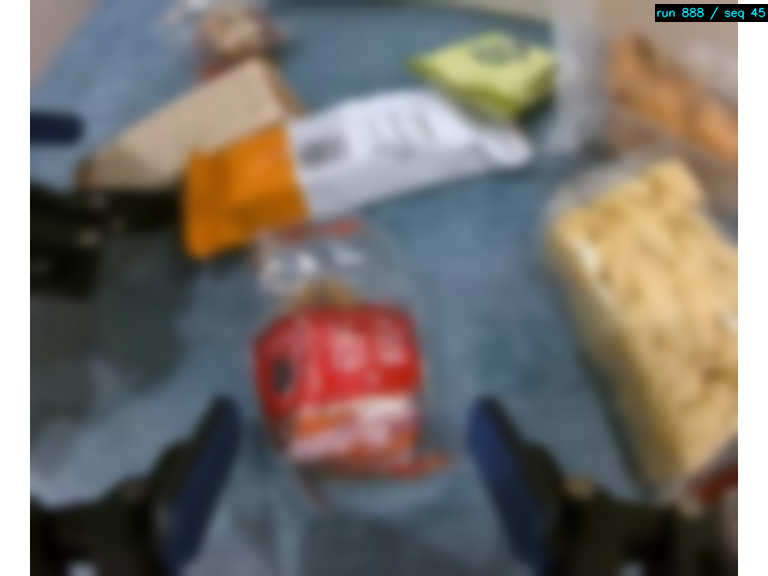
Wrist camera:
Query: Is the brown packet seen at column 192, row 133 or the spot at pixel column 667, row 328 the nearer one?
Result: spot at pixel column 667, row 328
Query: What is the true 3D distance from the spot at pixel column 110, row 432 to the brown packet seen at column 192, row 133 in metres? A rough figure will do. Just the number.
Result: 0.14
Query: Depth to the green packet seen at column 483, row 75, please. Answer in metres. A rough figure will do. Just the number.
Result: 0.13
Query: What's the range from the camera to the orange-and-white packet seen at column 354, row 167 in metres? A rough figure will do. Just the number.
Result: 0.14
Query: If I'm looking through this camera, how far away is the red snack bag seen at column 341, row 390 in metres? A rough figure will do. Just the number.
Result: 0.10
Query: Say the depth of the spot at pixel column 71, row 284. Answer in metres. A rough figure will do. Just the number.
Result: 0.09
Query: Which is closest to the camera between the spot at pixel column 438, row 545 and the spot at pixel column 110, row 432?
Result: spot at pixel column 438, row 545
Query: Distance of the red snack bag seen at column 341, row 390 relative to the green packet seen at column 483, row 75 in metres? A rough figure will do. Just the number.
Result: 0.12
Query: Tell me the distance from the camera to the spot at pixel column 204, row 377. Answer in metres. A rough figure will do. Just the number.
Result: 0.14
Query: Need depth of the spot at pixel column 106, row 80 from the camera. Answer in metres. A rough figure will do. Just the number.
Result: 0.23
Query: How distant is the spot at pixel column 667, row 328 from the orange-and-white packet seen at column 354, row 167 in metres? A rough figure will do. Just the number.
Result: 0.11
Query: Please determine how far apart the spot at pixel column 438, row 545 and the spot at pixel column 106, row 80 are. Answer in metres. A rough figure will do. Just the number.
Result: 0.35
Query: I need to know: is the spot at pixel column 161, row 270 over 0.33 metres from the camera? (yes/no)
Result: No
